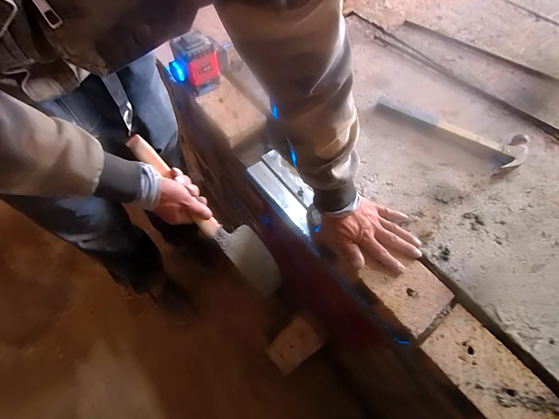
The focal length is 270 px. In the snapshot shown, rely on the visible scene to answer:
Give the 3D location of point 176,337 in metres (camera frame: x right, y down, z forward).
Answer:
(-0.397, 0.493, 1.044)

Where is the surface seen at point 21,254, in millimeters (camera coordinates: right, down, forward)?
(-1095, 193, 1153)

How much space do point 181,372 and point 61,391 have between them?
1.359ft

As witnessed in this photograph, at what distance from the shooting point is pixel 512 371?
0.410 meters

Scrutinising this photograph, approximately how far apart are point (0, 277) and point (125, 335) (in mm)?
598

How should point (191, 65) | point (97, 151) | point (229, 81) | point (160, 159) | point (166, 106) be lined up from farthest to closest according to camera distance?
point (229, 81) > point (191, 65) > point (166, 106) > point (160, 159) > point (97, 151)

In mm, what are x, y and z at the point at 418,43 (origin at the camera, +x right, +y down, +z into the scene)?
(425, -506, 828)

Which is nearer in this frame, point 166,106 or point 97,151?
point 97,151

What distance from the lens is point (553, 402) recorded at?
39.1 cm

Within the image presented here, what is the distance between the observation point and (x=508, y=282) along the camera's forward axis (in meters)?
0.474

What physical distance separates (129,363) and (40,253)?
63.4 cm

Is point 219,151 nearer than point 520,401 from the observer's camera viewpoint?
No

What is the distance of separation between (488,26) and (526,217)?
0.731 meters

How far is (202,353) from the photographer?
0.991m

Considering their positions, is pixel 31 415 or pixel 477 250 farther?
pixel 31 415

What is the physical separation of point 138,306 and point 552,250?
4.125 feet

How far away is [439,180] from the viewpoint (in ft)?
1.882

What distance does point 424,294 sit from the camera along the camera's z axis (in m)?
0.454

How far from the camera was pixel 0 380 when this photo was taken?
0.964 meters

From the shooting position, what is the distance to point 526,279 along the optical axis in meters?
0.479

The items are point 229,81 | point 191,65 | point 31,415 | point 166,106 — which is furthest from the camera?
point 31,415

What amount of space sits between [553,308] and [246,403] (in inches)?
34.84

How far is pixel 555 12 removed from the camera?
93.7 centimetres
